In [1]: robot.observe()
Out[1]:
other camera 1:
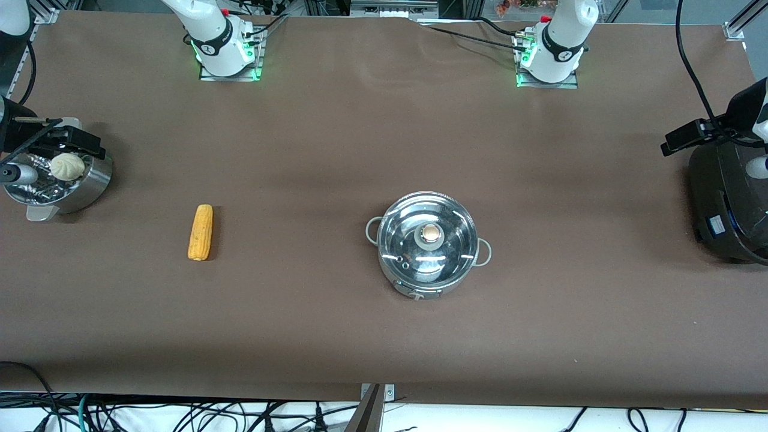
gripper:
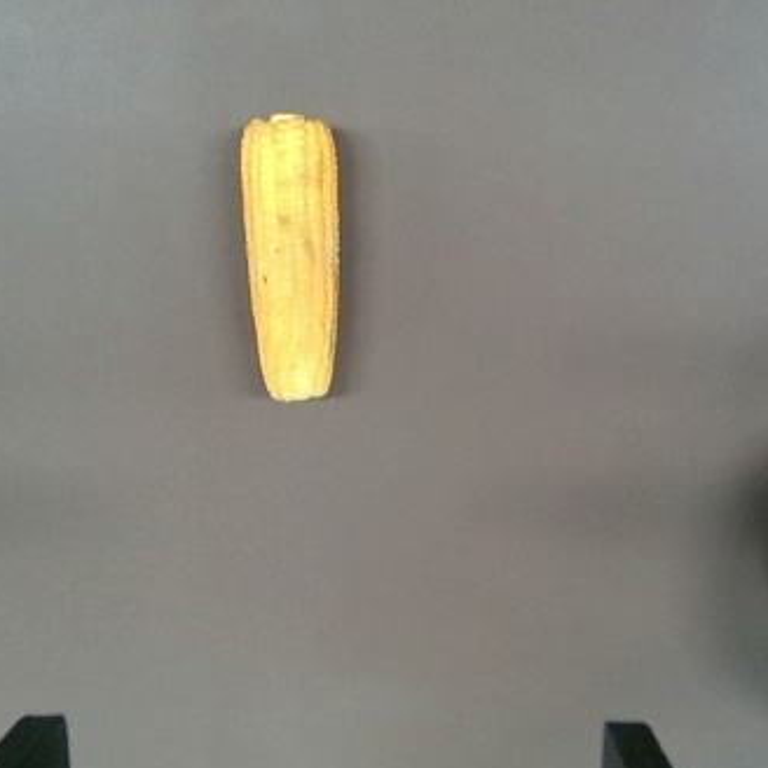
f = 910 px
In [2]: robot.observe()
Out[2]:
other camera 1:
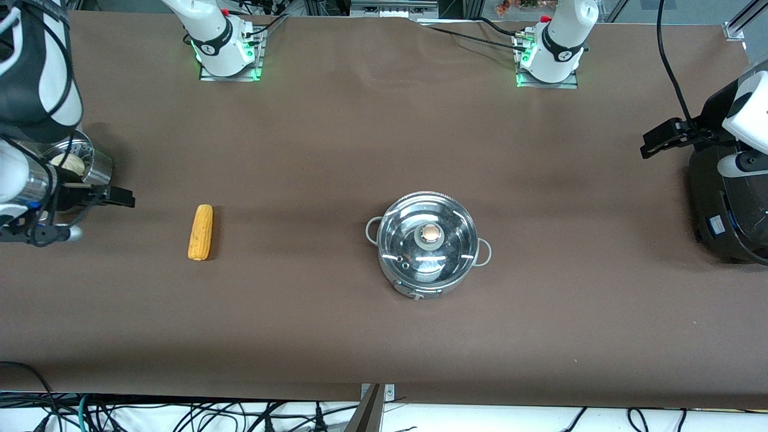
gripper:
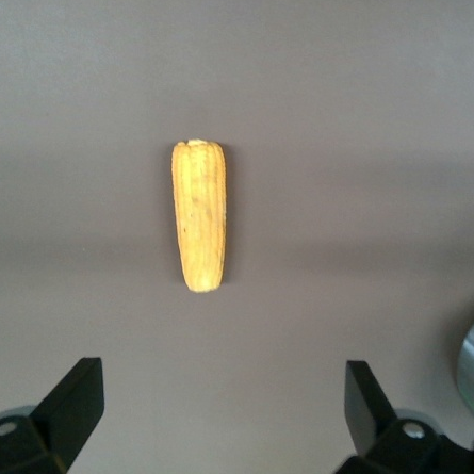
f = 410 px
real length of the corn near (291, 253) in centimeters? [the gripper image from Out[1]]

That's around 15.4 cm.

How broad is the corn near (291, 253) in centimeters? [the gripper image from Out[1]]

Around 5.0 cm, I'd say.

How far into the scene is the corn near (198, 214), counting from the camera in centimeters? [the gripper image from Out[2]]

About 39.4 cm from the camera.

